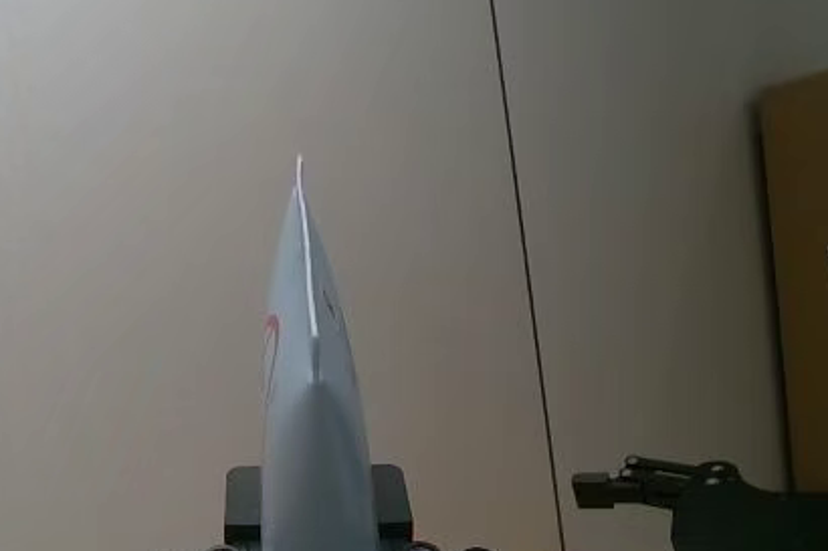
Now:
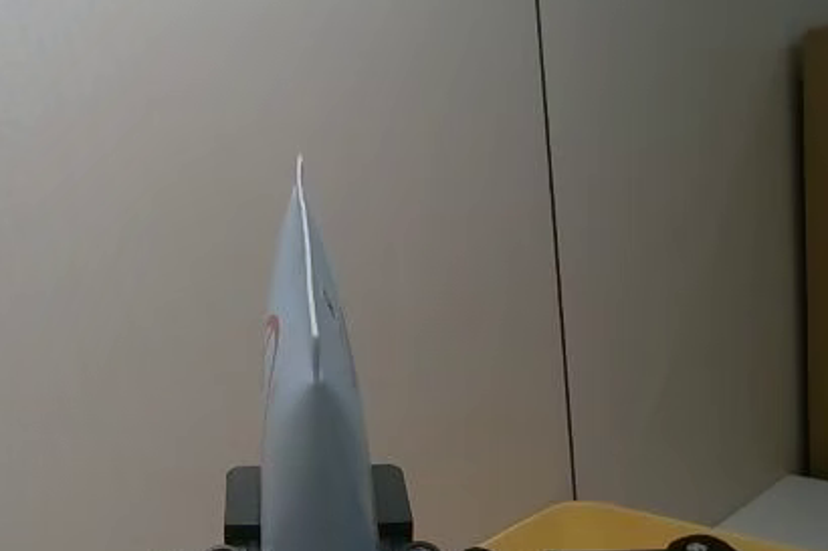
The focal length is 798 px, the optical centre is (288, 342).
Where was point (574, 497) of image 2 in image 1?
out of view
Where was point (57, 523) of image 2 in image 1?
out of view
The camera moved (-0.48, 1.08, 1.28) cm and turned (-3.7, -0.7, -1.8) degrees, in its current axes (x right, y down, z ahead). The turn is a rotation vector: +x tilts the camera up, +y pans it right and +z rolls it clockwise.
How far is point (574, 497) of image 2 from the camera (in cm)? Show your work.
Same point in image 1: out of view, so can't triangulate
Depth ~ 69.8 cm
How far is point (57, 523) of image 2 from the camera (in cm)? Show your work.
Same point in image 1: out of view, so can't triangulate
Depth ~ 41.7 cm
